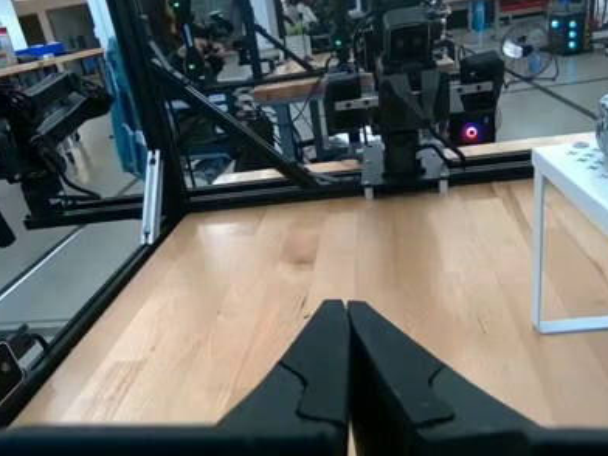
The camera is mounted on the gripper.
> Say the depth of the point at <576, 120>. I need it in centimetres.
The camera is 361.5 cm from the point at <576, 120>.
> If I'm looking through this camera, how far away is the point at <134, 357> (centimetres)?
About 47.1 cm.
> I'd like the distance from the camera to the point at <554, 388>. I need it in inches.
Somewhere near 14.0 in.
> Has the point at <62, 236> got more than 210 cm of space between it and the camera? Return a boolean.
True
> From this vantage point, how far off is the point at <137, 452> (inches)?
1.3 in or so.
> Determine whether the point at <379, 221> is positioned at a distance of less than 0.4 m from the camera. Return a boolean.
False
